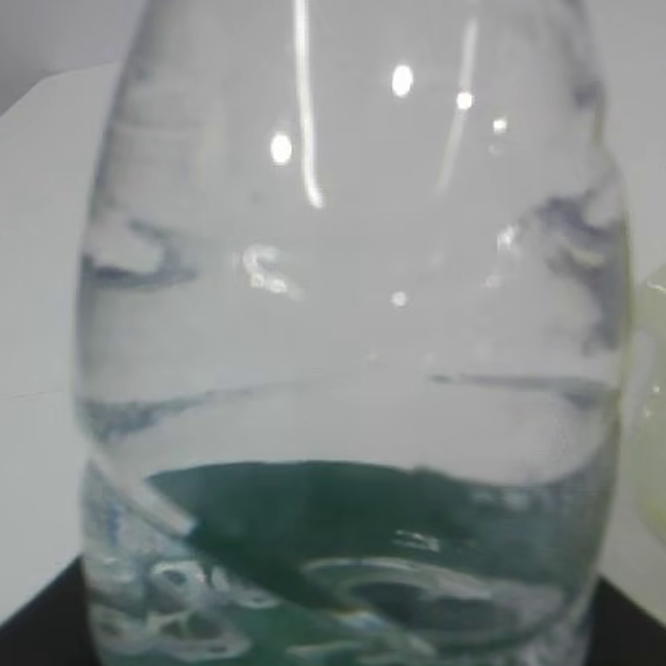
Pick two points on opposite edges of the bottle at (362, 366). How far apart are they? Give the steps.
Real size ≈ 21.7 cm
Endpoints: (76, 366), (623, 366)
Size in pixels = 623 - 76 = 547 px
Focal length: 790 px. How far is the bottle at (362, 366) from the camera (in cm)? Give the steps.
Depth = focal length · real size / size in pixels = 790 · 21.7 / 547 = 31.3 cm
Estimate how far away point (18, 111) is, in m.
0.726
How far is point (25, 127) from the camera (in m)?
0.674
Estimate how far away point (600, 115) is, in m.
0.470
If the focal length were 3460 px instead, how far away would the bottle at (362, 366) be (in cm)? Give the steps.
Depth = focal length · real size / size in pixels = 3460 · 21.7 / 547 = 137.3 cm
